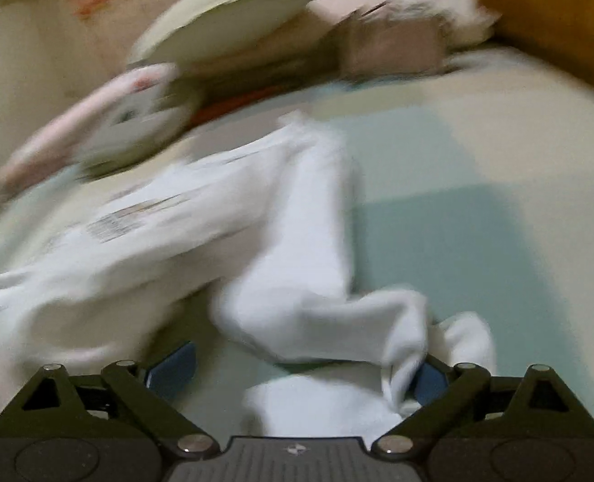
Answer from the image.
[INFO] depth at the surface at (283, 359): 6 in
[INFO] farther of the surface at (236, 354) and the surface at (348, 193): the surface at (348, 193)
[INFO] range to the surface at (67, 334): 6 in
[INFO] the surface at (130, 0) rearward offset from the surface at (163, 19): 52 in
[INFO] the surface at (369, 171) range from camera: 12 in
